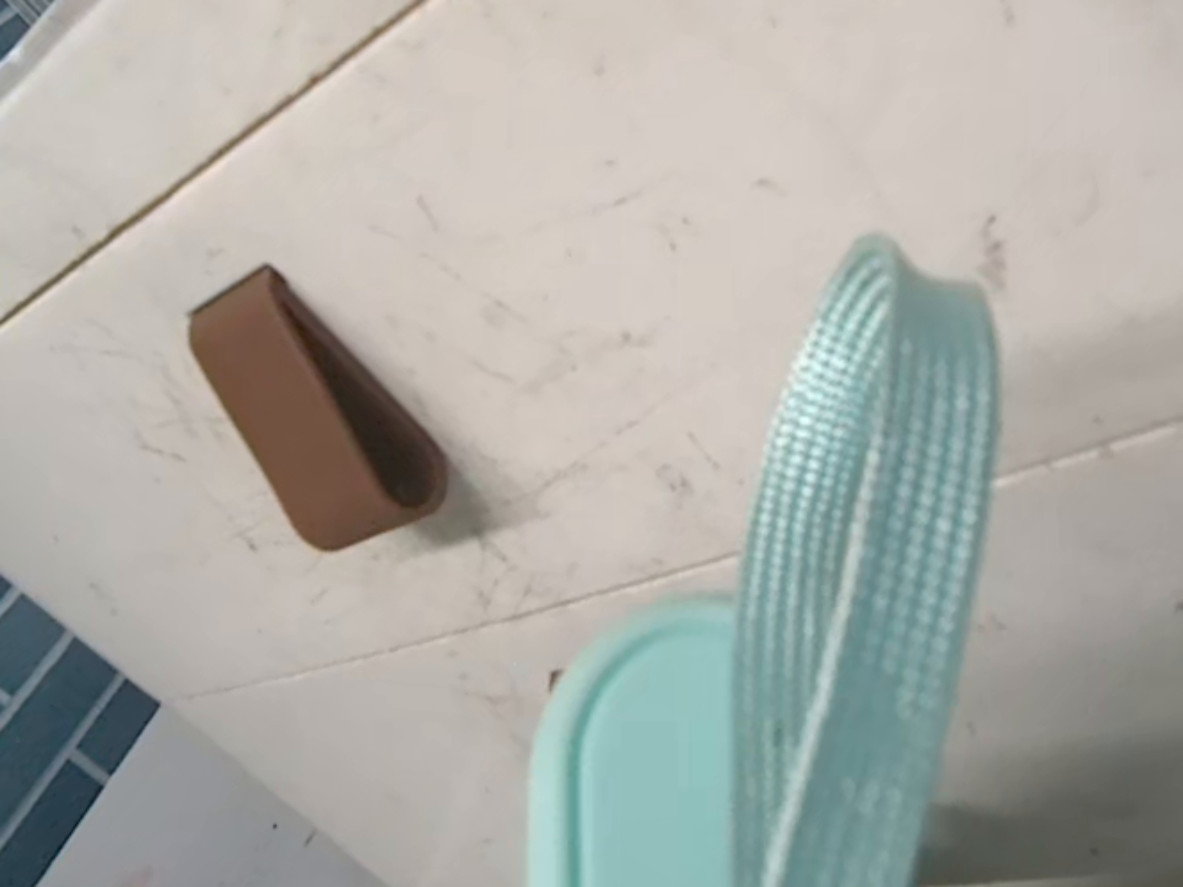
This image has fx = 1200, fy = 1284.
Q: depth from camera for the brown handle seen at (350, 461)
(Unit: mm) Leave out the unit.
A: 157
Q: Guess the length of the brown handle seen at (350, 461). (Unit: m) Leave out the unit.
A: 0.036
